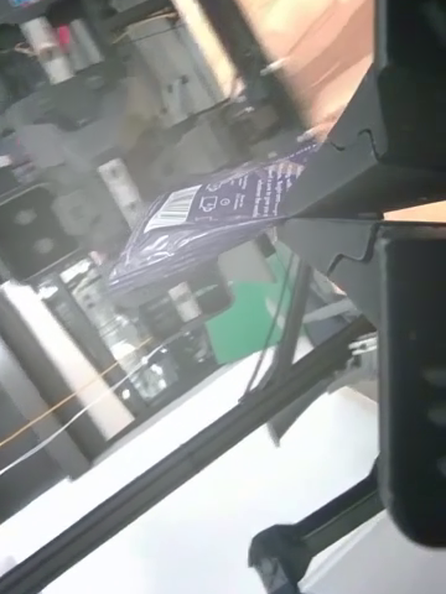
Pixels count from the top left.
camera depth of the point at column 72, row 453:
325 cm
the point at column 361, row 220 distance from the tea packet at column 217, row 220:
5 cm
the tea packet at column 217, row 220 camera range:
12 cm
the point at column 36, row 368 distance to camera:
317 cm
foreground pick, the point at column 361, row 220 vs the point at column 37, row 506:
the point at column 361, row 220
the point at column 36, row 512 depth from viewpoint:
312 cm
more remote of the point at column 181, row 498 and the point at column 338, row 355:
the point at column 181, row 498
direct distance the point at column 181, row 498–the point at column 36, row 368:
145 cm
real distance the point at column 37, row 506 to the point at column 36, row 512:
5 cm
